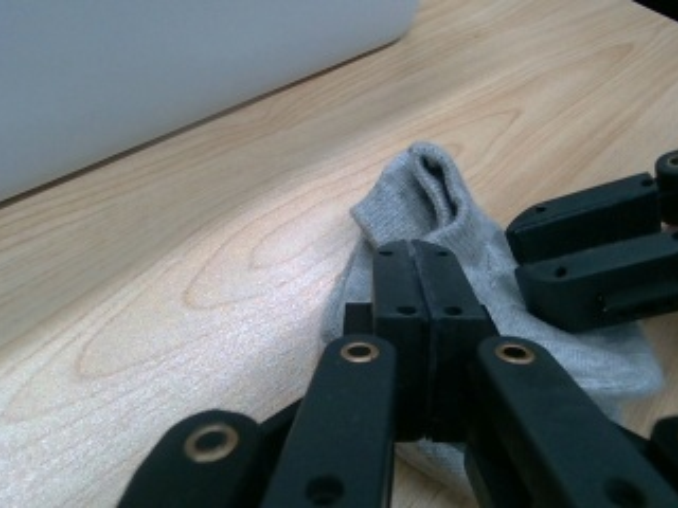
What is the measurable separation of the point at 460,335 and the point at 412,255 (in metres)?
0.026

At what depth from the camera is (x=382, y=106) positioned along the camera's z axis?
19.9 cm

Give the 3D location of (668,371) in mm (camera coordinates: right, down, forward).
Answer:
(101, 36, 134)

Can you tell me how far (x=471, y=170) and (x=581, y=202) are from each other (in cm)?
6.2

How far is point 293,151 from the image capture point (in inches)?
6.79

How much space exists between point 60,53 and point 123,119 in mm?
28

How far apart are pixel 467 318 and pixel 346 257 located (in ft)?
0.283

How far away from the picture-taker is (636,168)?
19.9cm

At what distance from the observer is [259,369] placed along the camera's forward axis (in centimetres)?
11.8

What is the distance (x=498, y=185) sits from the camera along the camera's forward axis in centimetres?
17.7

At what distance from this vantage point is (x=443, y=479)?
3.81 inches

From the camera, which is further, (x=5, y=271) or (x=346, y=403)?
(x=5, y=271)

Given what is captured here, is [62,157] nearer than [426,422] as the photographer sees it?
No

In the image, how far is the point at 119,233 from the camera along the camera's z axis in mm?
138

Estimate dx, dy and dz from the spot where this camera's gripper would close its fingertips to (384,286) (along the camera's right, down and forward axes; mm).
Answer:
(-9, -3, -42)

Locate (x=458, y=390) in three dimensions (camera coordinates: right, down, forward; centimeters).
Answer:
(1.6, 1.8, 6.1)

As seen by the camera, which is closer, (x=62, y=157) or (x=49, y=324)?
(x=49, y=324)

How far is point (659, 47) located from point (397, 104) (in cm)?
21.8

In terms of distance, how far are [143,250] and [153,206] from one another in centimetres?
1.8

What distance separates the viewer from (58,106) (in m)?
0.129

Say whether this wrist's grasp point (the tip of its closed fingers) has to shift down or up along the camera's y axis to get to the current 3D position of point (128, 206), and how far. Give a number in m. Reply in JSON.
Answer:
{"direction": "up", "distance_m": 0.022}

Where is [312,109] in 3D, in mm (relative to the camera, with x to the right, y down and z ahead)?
(-11, -60, 191)

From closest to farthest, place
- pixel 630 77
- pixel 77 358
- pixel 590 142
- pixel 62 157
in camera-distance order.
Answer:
pixel 77 358 → pixel 62 157 → pixel 590 142 → pixel 630 77

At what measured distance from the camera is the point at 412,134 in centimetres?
19.0

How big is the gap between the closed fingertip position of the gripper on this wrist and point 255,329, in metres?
0.042

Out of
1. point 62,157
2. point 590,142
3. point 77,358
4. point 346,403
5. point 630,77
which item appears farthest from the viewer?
point 630,77

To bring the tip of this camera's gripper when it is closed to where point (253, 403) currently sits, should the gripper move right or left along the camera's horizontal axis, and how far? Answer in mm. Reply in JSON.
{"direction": "left", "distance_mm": 37}
